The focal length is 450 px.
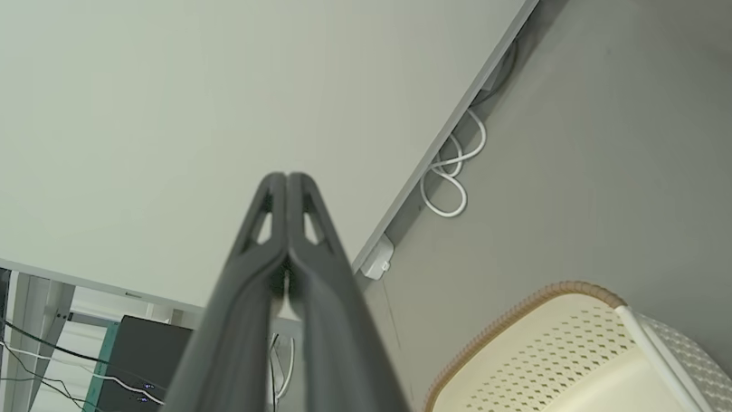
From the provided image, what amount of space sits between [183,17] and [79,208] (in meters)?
0.420

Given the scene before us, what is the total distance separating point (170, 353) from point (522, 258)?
1.933 meters

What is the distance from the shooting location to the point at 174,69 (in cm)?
64.4

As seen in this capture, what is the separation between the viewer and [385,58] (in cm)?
71.7

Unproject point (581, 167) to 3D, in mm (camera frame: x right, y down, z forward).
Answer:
(293, -54, 659)

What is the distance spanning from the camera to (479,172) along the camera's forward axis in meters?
0.838

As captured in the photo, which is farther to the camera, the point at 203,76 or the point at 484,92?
the point at 484,92

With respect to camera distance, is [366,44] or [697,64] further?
[366,44]

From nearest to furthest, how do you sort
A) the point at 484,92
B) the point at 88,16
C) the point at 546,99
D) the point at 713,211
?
1. the point at 713,211
2. the point at 88,16
3. the point at 546,99
4. the point at 484,92

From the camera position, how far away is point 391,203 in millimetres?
905

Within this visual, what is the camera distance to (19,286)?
2.994 feet

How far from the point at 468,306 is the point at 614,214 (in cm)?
27.2

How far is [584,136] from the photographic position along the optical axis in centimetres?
66.6

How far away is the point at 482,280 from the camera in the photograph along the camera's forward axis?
0.765 meters

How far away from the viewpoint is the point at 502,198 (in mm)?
771

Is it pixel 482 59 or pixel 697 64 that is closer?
pixel 697 64

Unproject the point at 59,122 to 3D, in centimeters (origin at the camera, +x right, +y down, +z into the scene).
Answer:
(-50.4, -13.4, 64.9)

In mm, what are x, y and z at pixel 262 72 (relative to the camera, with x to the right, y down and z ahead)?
(-165, -214, 682)

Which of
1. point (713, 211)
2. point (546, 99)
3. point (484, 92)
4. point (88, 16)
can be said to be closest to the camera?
point (713, 211)

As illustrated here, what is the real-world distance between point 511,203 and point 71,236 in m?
0.802

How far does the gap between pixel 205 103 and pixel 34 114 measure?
28.0 cm

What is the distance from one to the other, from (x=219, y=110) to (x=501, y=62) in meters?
0.525

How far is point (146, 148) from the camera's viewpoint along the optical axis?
0.712 metres
